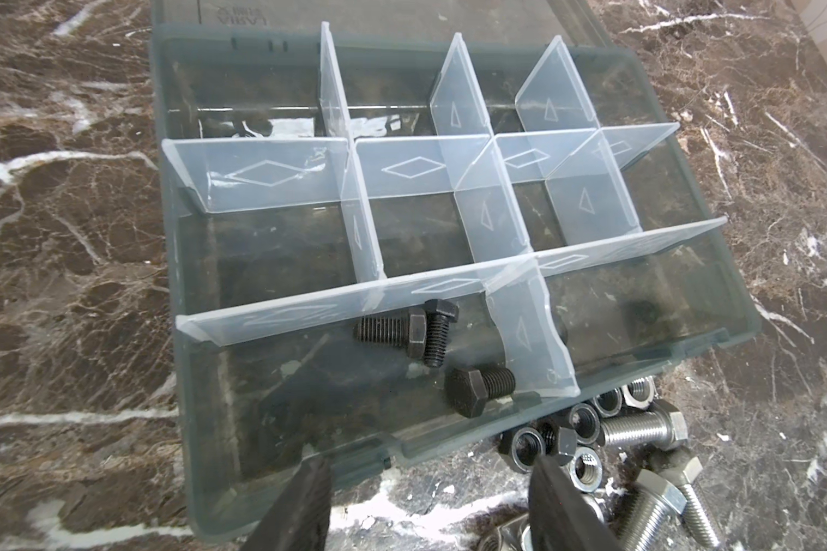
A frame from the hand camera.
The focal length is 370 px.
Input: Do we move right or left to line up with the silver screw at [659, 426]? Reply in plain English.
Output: Right.
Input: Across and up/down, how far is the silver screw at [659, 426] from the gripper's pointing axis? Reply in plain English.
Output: The alignment correction needed for the silver screw at [659, 426] in the end effector's frame is 13.5 cm right and 8.1 cm down.
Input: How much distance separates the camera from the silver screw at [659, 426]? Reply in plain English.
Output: Roughly 21.1 cm from the viewpoint.
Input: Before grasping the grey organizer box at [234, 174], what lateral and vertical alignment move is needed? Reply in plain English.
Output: Needs 8.5 cm left and 5.1 cm up to point at the grey organizer box at [234, 174].
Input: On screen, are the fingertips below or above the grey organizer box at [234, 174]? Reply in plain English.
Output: In the camera image, the fingertips are below the grey organizer box at [234, 174].
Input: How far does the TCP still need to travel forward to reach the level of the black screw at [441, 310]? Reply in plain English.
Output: I'd say 10.2 cm.
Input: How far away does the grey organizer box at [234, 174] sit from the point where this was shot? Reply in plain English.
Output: 16.5 cm from the camera.
